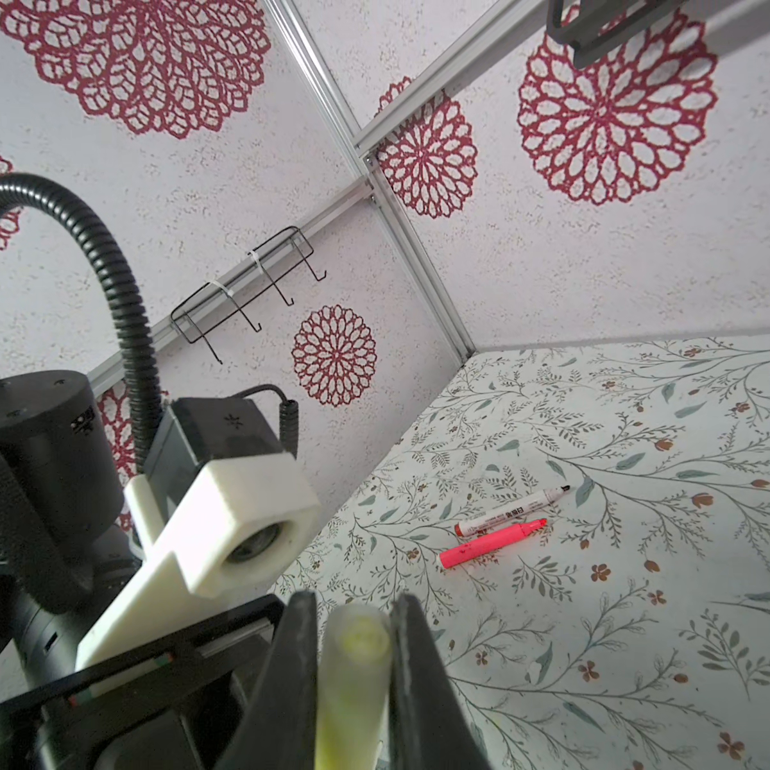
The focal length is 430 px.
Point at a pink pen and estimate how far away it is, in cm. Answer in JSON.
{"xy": [480, 547], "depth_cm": 45.6}
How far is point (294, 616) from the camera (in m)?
0.080
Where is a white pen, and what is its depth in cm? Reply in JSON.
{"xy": [522, 506], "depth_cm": 46.3}
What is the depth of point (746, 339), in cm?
47.7
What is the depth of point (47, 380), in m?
0.182
